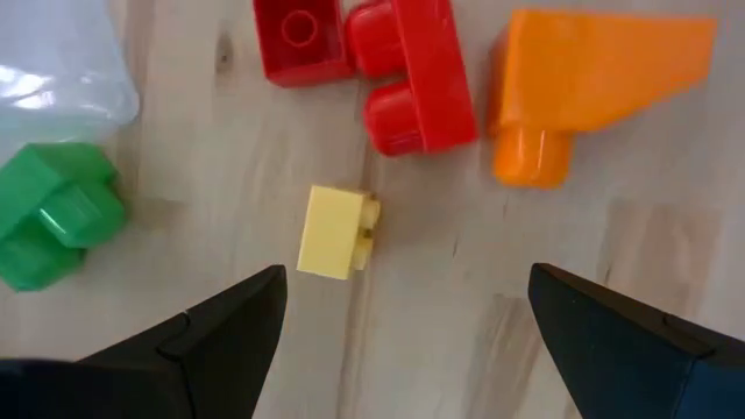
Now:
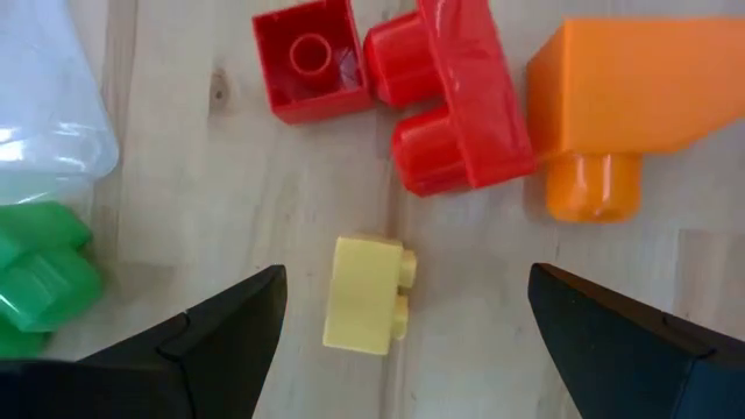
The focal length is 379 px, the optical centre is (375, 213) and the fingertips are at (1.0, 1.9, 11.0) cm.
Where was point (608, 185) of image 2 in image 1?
[540, 157]
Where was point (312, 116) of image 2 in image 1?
[300, 82]
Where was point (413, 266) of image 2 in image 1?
[373, 212]
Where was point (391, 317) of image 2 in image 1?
[351, 250]
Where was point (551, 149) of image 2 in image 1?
[496, 122]
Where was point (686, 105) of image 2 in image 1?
[612, 91]
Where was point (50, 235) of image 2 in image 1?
[84, 170]
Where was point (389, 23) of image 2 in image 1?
[366, 5]
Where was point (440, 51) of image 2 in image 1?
[406, 33]
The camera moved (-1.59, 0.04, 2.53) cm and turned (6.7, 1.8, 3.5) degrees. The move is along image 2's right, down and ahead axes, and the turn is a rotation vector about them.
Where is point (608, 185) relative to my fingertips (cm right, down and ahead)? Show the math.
Same point in image 1: (540, 157)
Lens distortion: small
Without the rotation = (540, 157) rotated by (-6.7, -1.8, -3.5) degrees = (522, 193)
Shift in x = 522 - 608 = -86 px
Pixels from centre = 522 - 375 = 147 px
Depth = (focal length × move right - pixels from centre × move ahead) / shift = (379 × (-1.59) - 147 × 2.53) / (-86) = (-602.61 - 371.91) / (-86) = -974.52 / (-86) = 11.3 cm
Right of the camera = (x - centre x) × depth / focal length = (608 - 375) × 11.3 / 379 = 6.9 cm
Down from the camera = (y - centre y) × depth / focal length = (185 - 213) × 11.3 / 379 = -0.8 cm
Offset = (right, down, depth) - fingertips = (6.9, -0.8, 11.3) - (1.0, 1.9, 11.0) = (5.9, -2.7, 0.3) cm
Would the fingertips close on that exact spot? no
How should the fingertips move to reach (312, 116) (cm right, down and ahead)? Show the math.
Same point in image 1: (300, 82)
Lens distortion: small
Without the rotation = (300, 82) rotated by (-6.7, -1.8, -3.5) degrees = (284, 134)
Shift in x = 284 - 312 = -28 px
Pixels from centre = 284 - 375 = -91 px
Depth = (focal length × move right - pixels from centre × move ahead) / shift = (379 × (-1.59) - (-91) × 2.53) / (-28) = (-602.61 - (-230.23)) / (-28) = -372.38 / (-28) = 13.3 cm
Right of the camera = (x - centre x) × depth / focal length = (312 - 375) × 13.3 / 379 = -2.2 cm
Down from the camera = (y - centre y) × depth / focal length = (116 - 213) × 13.3 / 379 = -3.4 cm
Offset = (right, down, depth) - fingertips = (-2.2, -3.4, 13.3) - (1.0, 1.9, 11.0) = (-3.2, -5.3, 2.3) cm
Would the fingertips close on that exact spot? no
